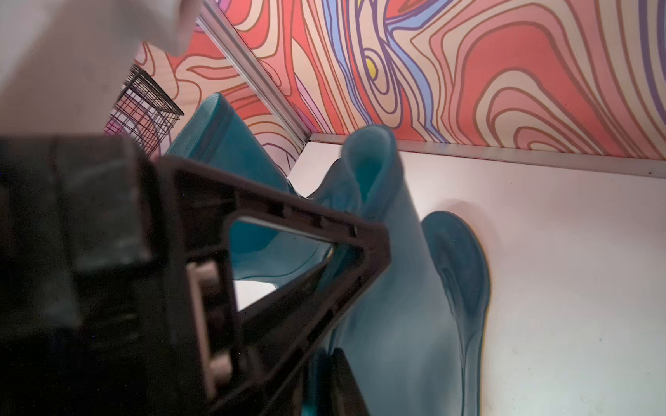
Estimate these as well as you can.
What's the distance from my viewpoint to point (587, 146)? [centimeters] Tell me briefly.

From the viewpoint of this photo, point (587, 146) is 34 cm away.

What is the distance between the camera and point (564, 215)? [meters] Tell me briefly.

Point (564, 215) sits 0.31 m from the camera.

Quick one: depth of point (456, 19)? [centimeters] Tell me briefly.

The distance between the lens and point (456, 19) is 30 cm.

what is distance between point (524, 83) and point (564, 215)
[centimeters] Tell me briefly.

Straight-line distance, point (524, 83) to point (564, 215): 15 cm.

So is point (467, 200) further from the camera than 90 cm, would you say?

Nope

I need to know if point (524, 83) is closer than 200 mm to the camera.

Nope

